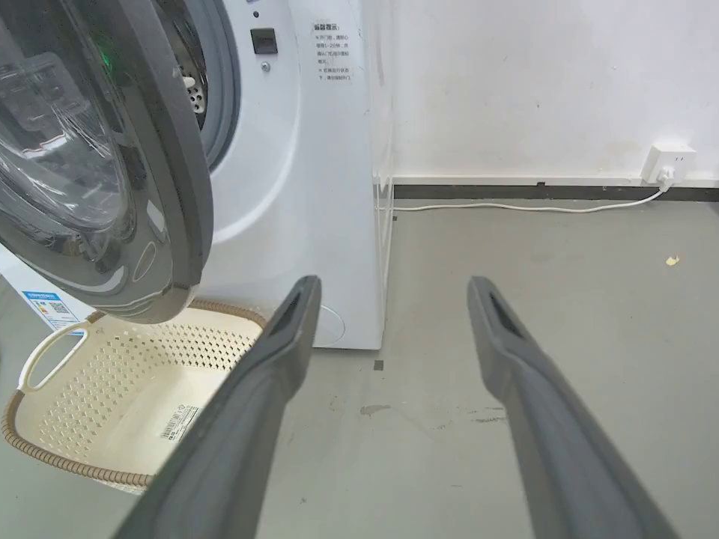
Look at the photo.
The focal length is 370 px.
| distance camera to the spot at (296, 458) | 0.532 meters. |
| the spot at (595, 248) distance to camera | 0.818 meters. |
| depth at the spot at (600, 258) | 0.790 meters. |
| distance camera to the spot at (183, 391) | 0.621 meters. |
